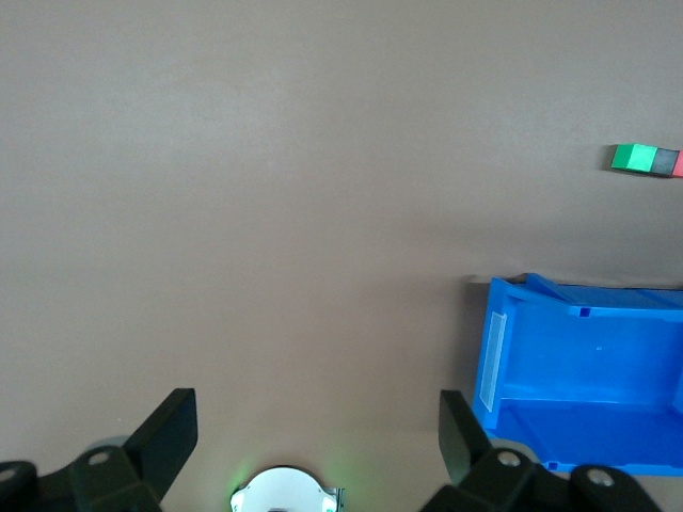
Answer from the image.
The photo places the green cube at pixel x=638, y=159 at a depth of 22.0 inches.
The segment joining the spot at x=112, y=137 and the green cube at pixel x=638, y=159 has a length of 28.9 inches.
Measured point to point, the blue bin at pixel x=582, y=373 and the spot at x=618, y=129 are 14.9 inches apart.
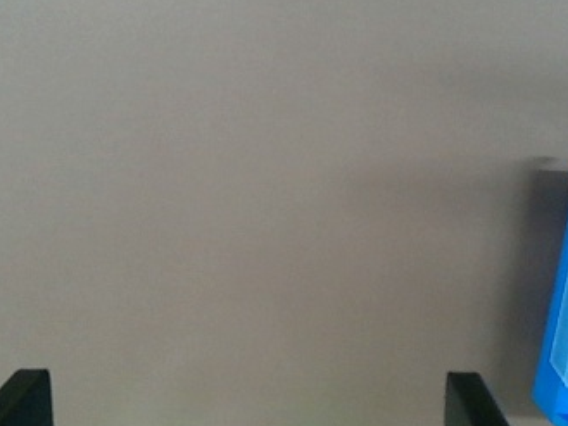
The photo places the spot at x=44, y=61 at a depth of 23.1 inches.
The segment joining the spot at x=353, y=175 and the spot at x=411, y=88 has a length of 3.7 inches.
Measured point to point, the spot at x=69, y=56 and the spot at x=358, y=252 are 12.5 inches apart.
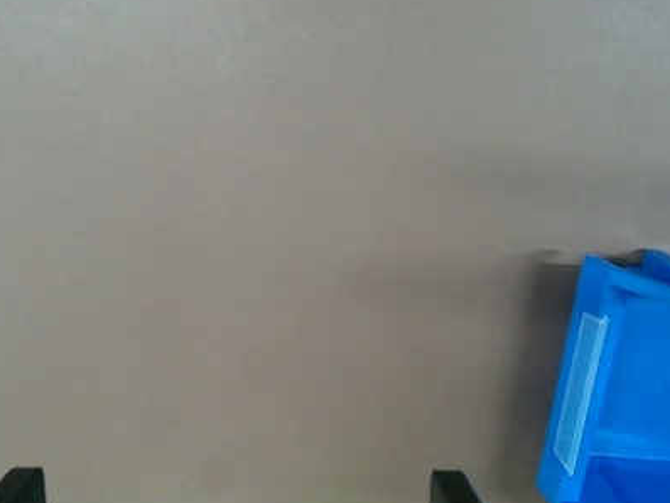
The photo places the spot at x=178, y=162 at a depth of 23.2 inches.
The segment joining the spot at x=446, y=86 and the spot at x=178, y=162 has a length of 9.7 inches.
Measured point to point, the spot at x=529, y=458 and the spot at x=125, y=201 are 18.6 inches apart.
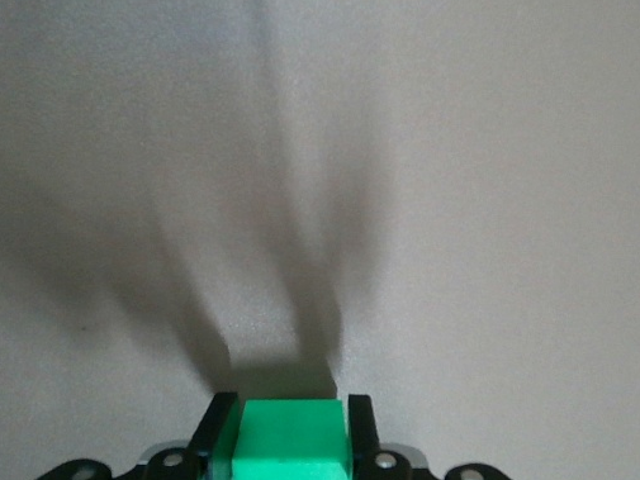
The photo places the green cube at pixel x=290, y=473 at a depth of 5.1 inches.
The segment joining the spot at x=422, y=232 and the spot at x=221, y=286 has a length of 2.5 inches.
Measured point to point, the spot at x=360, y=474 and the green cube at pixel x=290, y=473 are 1.1 inches apart.
